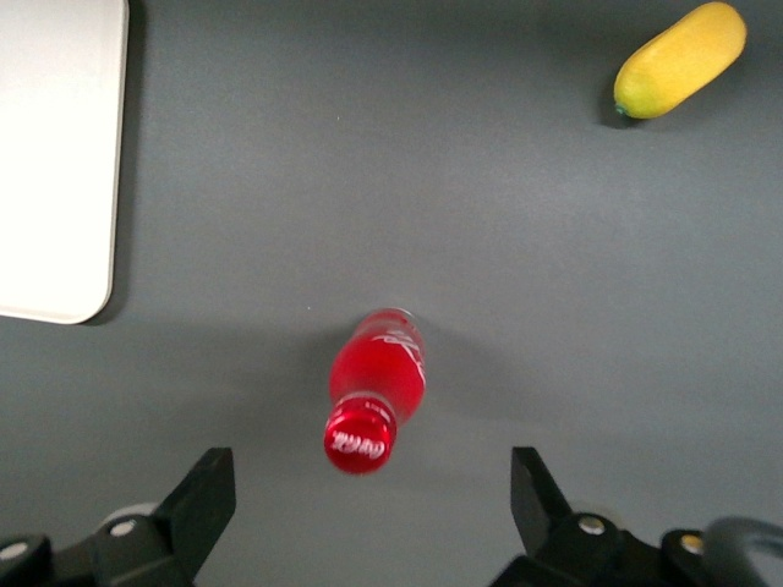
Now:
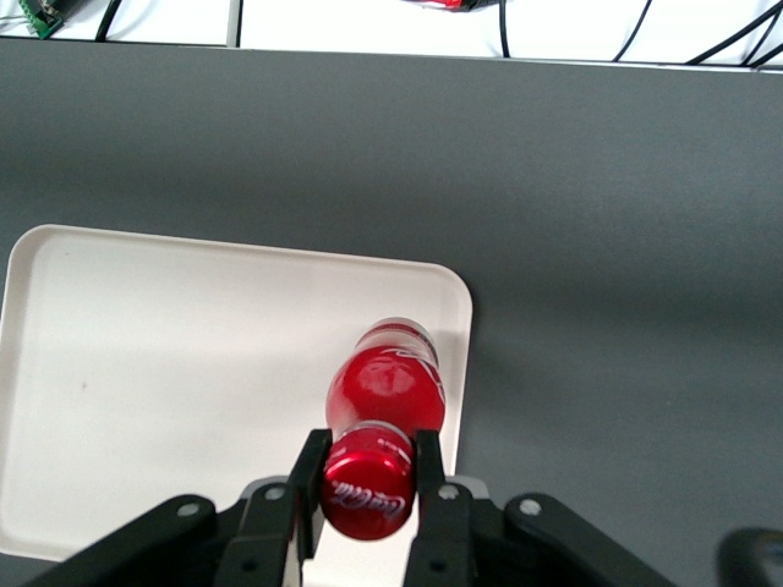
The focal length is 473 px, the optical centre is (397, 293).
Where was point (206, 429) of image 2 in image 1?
out of view
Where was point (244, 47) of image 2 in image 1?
out of view
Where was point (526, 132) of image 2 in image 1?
out of view
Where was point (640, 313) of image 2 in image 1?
[311, 19]
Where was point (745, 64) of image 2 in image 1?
out of view
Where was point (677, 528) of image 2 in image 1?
[342, 248]
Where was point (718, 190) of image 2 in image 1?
out of view
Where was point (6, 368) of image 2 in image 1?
out of view
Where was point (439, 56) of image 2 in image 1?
out of view
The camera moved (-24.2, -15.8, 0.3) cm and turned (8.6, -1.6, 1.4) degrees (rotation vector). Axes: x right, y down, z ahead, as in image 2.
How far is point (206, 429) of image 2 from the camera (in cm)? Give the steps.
Same point in image 1: out of view, so can't triangulate
Estimated depth ~ 37.4 cm
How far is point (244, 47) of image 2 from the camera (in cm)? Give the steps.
Same point in image 1: out of view, so can't triangulate
Estimated depth ~ 38.9 cm
